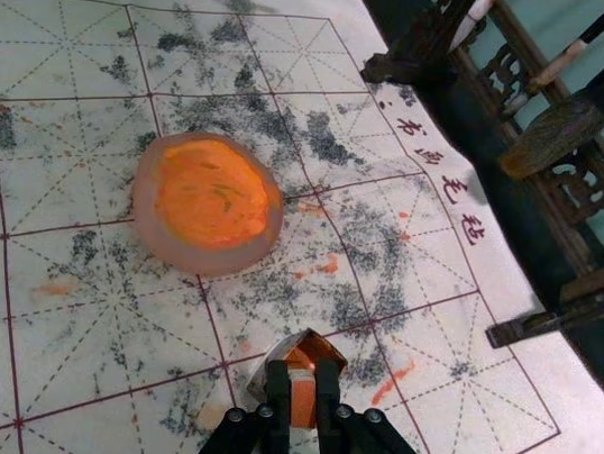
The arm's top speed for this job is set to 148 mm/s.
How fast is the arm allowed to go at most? The arm may go at most 148 mm/s.
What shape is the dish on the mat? Roughly round
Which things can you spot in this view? Gridded mat, dish of paint, gripper, small block, hanging brushes, dark stand
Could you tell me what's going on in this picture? A black gripper holds a small block over a stained, gridded calligraphy mat, with a round dish of paint nearby and brushes hanging on a dark stand.
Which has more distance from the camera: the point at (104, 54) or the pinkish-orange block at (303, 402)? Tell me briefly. The farther one is the point at (104, 54).
